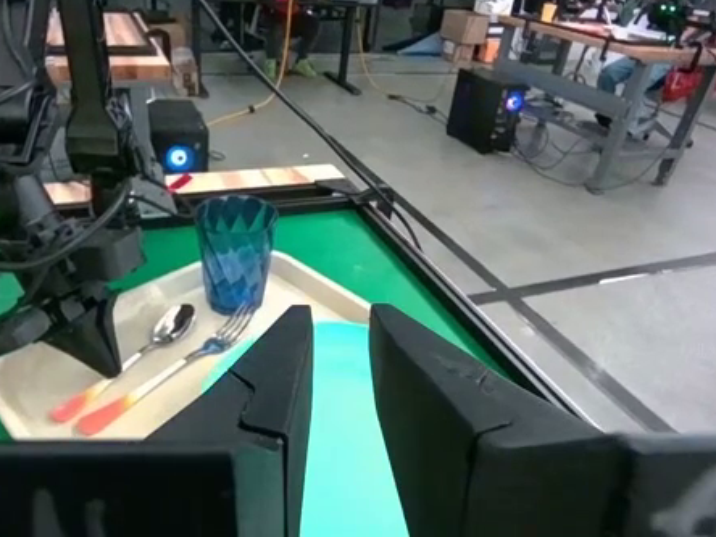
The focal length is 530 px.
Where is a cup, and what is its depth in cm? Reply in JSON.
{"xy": [234, 220], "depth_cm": 59.0}
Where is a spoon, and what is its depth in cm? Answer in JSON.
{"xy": [173, 324], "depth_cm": 56.2}
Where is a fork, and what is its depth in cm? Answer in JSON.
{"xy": [220, 342], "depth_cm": 55.0}
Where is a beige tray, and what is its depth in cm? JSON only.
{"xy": [37, 376], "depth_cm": 49.1}
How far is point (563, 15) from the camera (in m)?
3.451
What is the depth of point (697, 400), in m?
1.754
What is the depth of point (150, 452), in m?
0.035
